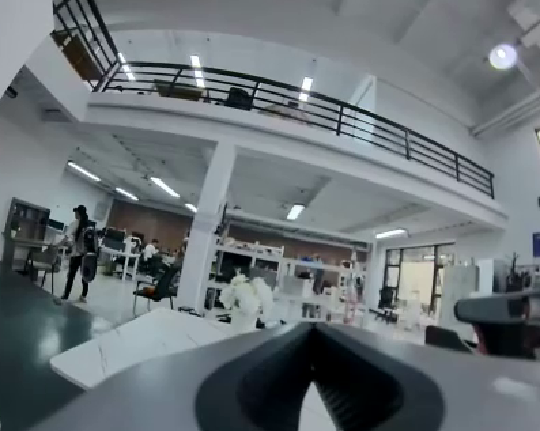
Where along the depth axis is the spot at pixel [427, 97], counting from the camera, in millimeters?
3320 millimeters

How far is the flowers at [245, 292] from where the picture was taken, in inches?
18.5 inches

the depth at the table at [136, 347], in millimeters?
566 millimeters

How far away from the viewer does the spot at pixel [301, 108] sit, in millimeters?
3074 millimeters

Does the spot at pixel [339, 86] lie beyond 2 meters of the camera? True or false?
True

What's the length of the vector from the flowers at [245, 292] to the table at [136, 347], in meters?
0.473 meters

